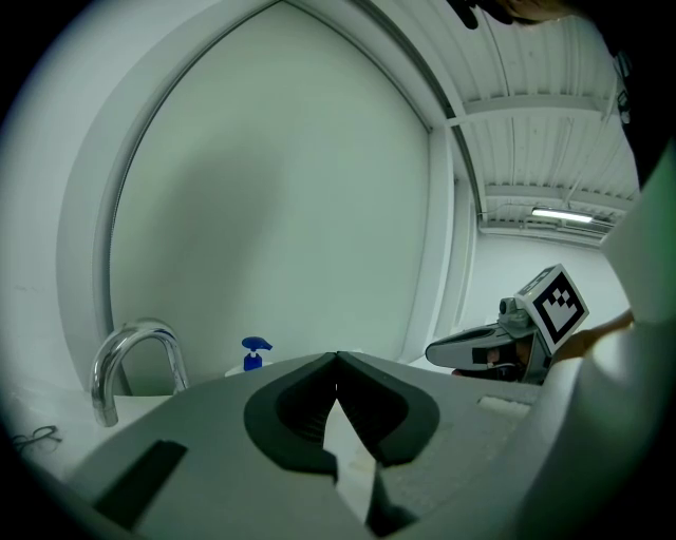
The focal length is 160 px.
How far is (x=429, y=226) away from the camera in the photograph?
45.34 inches

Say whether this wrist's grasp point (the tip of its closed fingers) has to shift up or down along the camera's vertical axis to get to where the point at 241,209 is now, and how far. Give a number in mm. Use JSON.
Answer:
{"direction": "up", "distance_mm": 219}

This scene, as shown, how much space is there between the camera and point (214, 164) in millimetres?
300

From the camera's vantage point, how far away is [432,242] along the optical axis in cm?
113.1

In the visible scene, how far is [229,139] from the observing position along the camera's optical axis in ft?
1.00

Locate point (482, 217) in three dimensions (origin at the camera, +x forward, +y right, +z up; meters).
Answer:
(2.712, 3.197, 1.199)

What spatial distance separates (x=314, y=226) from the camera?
1.725 ft

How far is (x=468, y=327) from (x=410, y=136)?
13.296 ft

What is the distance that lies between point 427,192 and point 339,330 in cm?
126.7

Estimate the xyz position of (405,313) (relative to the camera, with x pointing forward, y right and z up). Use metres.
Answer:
(1.121, 0.506, -0.314)

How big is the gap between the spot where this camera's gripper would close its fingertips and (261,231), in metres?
0.41

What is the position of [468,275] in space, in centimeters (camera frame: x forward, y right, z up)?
(224.3, 219.9, -6.5)

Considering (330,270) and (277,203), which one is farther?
(330,270)

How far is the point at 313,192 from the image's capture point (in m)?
0.50

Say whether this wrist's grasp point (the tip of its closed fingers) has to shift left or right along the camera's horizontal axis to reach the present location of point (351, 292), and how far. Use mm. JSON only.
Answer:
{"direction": "right", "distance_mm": 53}

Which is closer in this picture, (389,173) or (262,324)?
(262,324)

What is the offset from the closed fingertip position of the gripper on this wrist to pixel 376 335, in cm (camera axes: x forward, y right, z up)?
(78.3, 22.4, -32.6)

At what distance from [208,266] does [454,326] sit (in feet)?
10.30

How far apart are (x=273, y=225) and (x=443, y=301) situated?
216.7cm

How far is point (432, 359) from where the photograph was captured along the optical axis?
0.544 ft

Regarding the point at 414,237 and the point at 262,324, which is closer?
the point at 262,324

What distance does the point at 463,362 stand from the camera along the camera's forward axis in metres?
0.14

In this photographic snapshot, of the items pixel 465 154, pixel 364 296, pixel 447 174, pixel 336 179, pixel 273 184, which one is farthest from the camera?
pixel 465 154

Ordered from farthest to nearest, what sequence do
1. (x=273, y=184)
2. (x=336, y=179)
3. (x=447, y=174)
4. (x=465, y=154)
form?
(x=465, y=154), (x=447, y=174), (x=336, y=179), (x=273, y=184)

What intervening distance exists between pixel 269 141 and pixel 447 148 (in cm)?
152.2

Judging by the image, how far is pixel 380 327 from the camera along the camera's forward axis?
910mm

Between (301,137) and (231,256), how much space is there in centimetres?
44.3
